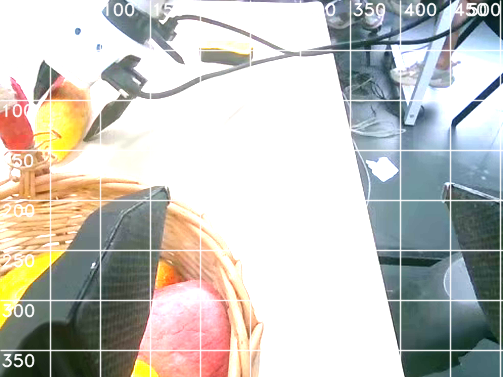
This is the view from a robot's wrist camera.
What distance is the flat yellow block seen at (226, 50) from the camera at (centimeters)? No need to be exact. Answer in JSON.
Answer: {"value_cm": 49}
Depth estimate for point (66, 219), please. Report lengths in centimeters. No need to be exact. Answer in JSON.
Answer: {"value_cm": 25}
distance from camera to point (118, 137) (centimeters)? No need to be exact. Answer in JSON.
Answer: {"value_cm": 41}
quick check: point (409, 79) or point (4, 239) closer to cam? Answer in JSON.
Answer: {"value": "point (4, 239)"}
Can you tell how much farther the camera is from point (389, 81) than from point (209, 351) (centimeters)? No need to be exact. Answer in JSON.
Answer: {"value_cm": 131}
